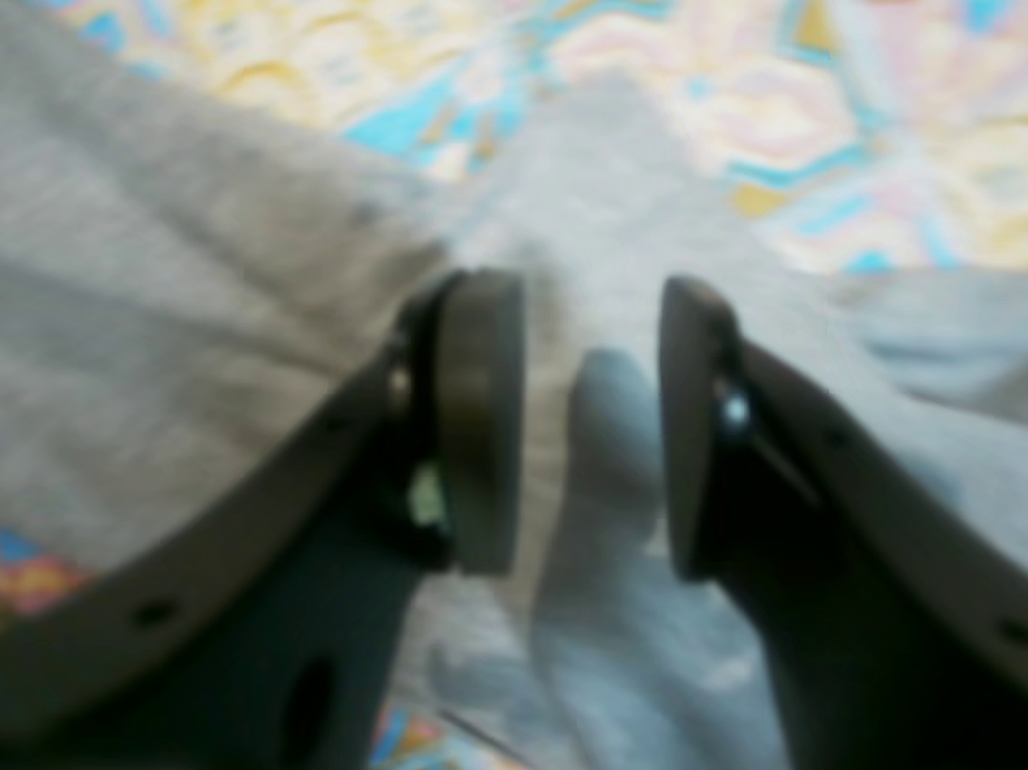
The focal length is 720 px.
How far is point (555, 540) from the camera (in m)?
0.181
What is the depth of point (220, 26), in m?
0.211
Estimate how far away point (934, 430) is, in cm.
15.9
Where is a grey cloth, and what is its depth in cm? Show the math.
Position in the image: (82, 269)
Opposite edges: (470, 723), (650, 107)
Span in pixels = sqrt((650 - 470)**2 + (723 - 107)**2) = 642 px
Actual span ~ 17.5 cm
Depth = focal length * actual span / span in pixels = 720 * 17.5 / 642 = 19.6 cm
